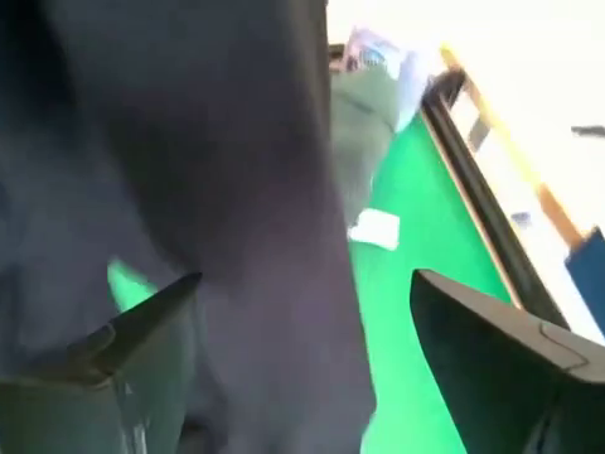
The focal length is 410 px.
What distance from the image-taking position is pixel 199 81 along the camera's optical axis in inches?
4.26

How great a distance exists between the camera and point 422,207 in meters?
0.488

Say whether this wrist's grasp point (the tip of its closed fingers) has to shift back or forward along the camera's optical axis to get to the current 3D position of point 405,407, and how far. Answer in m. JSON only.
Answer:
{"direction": "forward", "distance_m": 0.259}

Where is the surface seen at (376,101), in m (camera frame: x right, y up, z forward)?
(0.066, 0.114, 0.380)

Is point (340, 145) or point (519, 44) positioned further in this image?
point (519, 44)

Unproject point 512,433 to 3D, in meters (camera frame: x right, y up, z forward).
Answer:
(0.036, -0.036, 0.073)

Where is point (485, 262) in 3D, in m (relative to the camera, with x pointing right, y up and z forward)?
(0.195, -0.039, 0.455)

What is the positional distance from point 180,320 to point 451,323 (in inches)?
2.27

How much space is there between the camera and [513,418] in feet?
0.239

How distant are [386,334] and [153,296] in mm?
349

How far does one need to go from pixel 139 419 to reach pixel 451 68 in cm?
63.3

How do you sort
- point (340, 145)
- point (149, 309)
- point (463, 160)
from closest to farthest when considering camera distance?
point (149, 309), point (340, 145), point (463, 160)

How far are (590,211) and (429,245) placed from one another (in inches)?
7.19

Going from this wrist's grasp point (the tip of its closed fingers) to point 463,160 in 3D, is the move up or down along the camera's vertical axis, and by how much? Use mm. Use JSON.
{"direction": "up", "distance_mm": 101}

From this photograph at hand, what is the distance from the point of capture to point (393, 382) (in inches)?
14.95

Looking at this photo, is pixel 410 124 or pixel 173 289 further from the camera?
pixel 410 124

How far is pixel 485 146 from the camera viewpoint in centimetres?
53.9

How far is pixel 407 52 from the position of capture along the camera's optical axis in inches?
17.56

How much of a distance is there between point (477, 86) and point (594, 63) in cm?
18.7

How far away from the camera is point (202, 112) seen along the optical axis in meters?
0.112

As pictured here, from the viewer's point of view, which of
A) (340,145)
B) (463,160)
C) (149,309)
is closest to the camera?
(149,309)

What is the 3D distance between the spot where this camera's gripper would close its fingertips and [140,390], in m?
0.053

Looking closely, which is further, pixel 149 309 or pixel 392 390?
pixel 392 390

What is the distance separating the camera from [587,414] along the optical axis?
2.31 inches

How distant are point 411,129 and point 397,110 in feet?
0.562

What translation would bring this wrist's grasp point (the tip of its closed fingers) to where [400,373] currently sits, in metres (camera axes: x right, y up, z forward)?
(0.088, -0.117, 0.275)

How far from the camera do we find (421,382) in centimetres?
38.2
